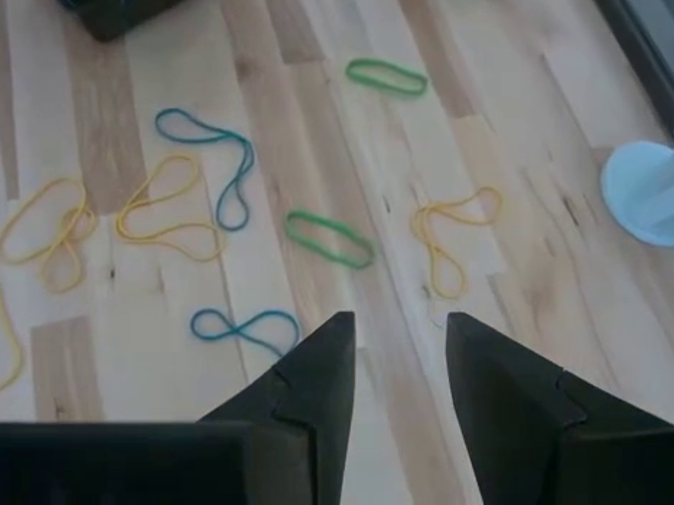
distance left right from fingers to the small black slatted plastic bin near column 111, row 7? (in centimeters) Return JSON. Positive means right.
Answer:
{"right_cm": -21.3}
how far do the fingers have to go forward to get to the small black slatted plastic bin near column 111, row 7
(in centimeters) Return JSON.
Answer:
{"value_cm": 32.7}
